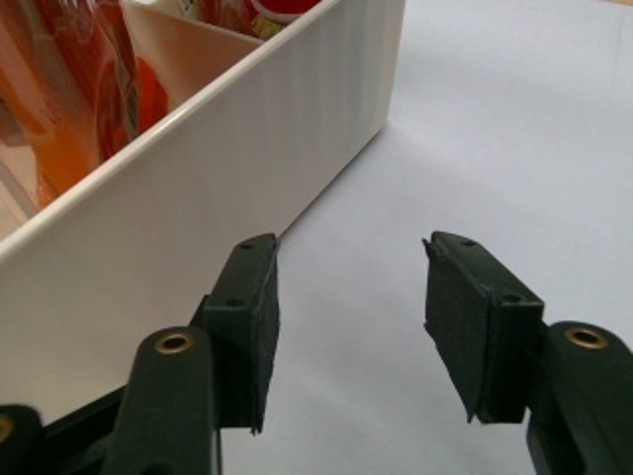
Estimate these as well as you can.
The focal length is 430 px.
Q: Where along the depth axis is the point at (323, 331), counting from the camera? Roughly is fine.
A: Approximately 16 cm.
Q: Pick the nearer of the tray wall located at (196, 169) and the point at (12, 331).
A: The point at (12, 331).
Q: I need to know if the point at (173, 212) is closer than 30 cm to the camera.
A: Yes.
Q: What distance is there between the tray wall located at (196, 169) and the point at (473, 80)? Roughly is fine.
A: Approximately 20 cm.
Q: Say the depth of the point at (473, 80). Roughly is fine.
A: Approximately 25 cm.
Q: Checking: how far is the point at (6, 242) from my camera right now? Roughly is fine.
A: Approximately 8 cm.
